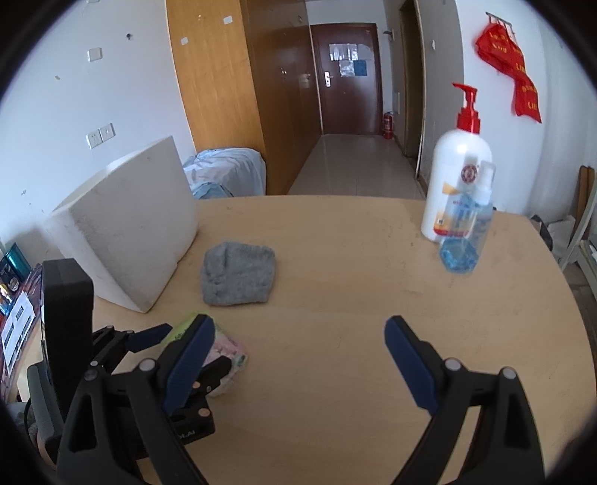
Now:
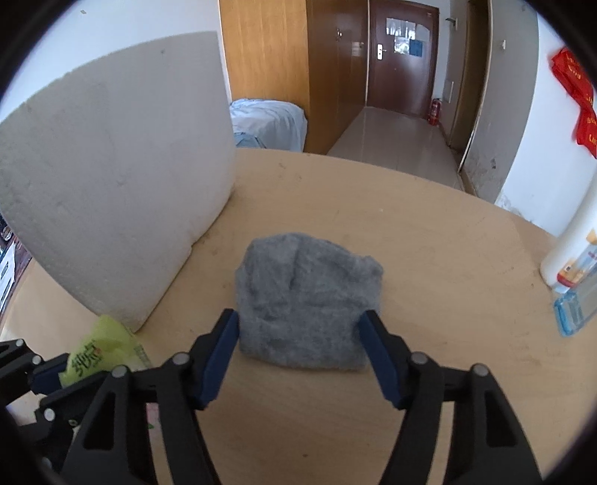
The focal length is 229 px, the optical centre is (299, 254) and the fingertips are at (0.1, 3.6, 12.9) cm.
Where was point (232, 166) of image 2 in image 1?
[195, 213]
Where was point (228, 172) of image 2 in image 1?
[193, 217]
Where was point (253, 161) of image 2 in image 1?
[210, 208]
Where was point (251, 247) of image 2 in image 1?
[206, 253]
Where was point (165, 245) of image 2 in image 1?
[163, 260]
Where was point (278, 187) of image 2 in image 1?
[226, 223]
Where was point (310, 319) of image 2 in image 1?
[236, 280]
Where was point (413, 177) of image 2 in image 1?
[317, 196]
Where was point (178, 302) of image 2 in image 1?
[172, 290]
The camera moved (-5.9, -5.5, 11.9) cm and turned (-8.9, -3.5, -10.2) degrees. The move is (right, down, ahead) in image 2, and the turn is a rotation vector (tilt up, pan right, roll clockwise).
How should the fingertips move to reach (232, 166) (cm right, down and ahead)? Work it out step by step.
Match in image 1: (195, 213)
Lens distortion: too large to triangulate
Depth by eye ≈ 19.0 cm
Right of the camera ≈ -6.0 cm
Down from the camera ≈ -7.9 cm
Offset = (right, down, depth) − fingertips = (-6.0, -7.9, 19.0) − (0.1, 3.6, 12.9) = (-6.1, -11.5, 6.1) cm
Between the fingers? no
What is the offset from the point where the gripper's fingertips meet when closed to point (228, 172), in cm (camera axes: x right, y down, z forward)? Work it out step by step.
Match in image 1: (193, 217)
Lens distortion: too large to triangulate
Depth by eye ≈ 18.6 cm
Right of the camera ≈ -6.2 cm
Down from the camera ≈ -7.2 cm
Offset = (right, down, depth) − fingertips = (-6.2, -7.2, 18.6) − (0.1, 3.6, 12.9) = (-6.3, -10.8, 5.7) cm
Between the fingers? no
